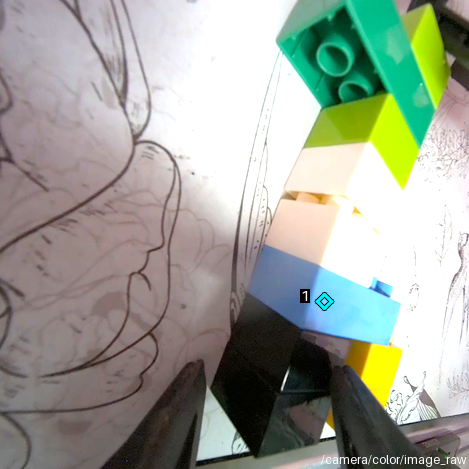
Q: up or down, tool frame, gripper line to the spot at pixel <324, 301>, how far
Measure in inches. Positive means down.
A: -1.1
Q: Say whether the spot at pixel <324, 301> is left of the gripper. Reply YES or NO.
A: NO.
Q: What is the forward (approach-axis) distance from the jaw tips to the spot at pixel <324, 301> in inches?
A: 0.2
